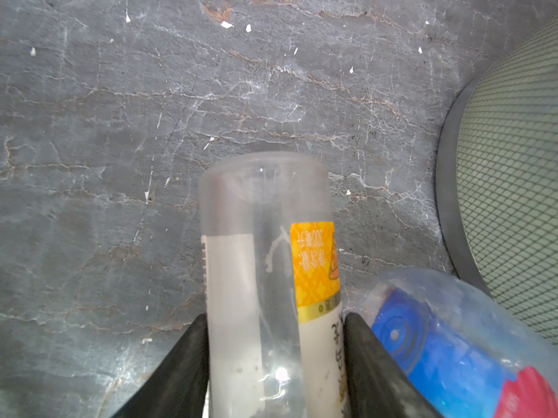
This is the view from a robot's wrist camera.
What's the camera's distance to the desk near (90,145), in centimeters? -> 12.2
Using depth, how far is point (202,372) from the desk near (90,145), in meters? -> 0.118
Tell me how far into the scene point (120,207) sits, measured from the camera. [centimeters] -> 12.1
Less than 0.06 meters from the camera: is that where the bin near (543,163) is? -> no
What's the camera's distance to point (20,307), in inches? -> 4.3
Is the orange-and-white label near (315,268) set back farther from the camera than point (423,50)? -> no
